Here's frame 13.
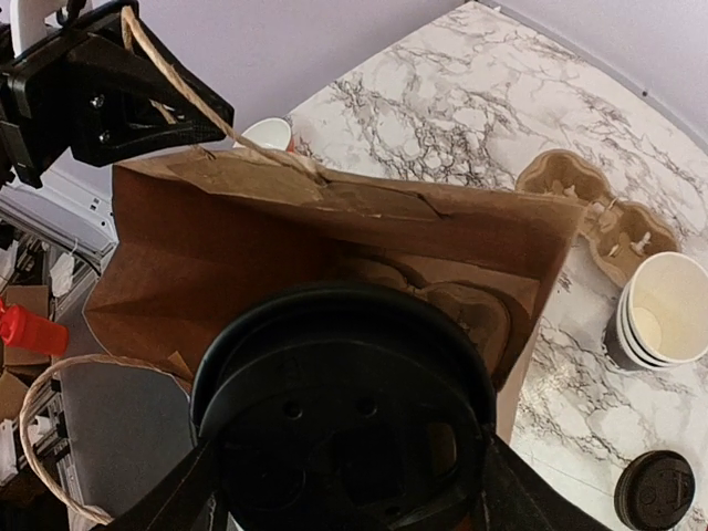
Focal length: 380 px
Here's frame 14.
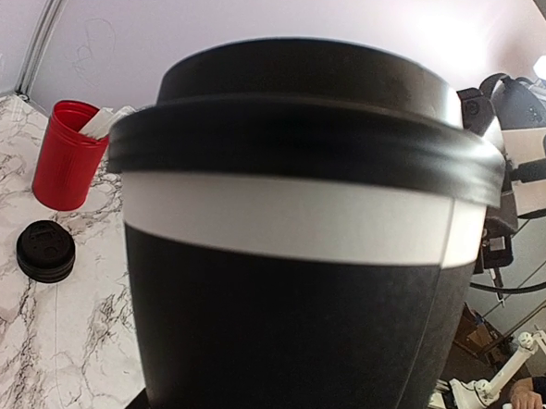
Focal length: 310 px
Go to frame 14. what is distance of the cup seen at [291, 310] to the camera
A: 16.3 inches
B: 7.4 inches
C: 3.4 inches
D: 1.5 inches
D: 1.5 inches
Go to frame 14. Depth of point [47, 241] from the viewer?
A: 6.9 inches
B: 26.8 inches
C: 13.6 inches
C: 13.6 inches
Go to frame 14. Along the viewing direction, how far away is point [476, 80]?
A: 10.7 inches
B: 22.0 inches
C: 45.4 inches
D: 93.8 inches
B: 22.0 inches
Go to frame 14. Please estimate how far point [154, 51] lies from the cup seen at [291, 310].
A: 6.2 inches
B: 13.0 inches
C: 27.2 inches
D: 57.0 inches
C: 27.2 inches
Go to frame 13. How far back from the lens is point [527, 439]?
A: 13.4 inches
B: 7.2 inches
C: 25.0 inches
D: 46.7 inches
A: 13.4 inches
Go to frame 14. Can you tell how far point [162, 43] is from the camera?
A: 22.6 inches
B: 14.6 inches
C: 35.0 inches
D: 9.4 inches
A: 22.6 inches
